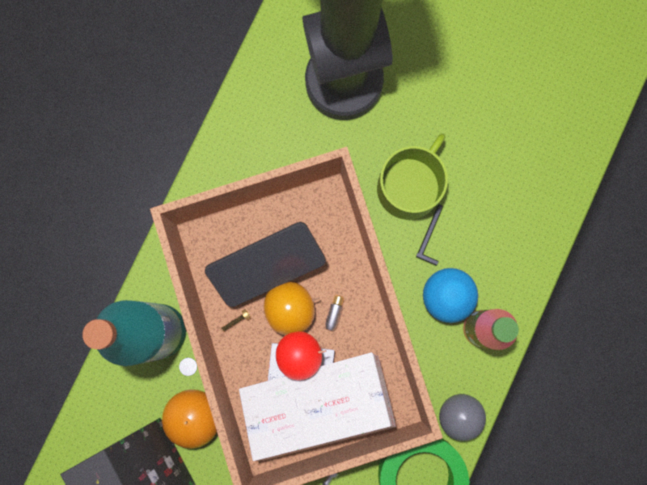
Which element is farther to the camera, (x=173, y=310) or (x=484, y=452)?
(x=484, y=452)

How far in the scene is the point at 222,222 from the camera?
1121 mm

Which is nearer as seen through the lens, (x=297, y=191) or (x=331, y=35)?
(x=331, y=35)

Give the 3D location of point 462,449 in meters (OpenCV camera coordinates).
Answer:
(0.189, 0.283, 1.092)

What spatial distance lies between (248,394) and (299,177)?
11.47 inches

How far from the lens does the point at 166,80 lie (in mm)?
1841

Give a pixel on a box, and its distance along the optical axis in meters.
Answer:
(317, 408), 1.007 meters

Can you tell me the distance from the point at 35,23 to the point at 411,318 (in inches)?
49.16

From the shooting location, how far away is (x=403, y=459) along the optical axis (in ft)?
3.424

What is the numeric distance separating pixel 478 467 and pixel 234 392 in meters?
0.851

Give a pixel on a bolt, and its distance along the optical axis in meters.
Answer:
[237,320], 1.097 meters

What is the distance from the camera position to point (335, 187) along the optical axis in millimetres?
1126

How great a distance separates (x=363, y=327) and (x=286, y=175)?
244 millimetres

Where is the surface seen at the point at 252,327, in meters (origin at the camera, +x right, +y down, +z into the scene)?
(-0.098, 0.118, 1.106)

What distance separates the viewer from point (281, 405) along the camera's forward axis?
102.0 centimetres

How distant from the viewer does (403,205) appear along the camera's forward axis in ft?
3.680

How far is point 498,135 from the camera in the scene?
44.70 inches

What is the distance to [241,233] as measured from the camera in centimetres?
112.0

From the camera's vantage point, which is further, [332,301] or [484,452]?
[484,452]
